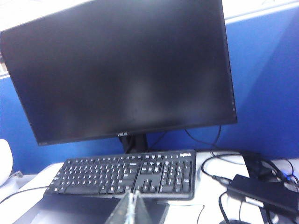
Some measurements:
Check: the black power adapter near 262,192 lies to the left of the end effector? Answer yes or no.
No.
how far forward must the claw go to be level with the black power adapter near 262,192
22.6 centimeters.
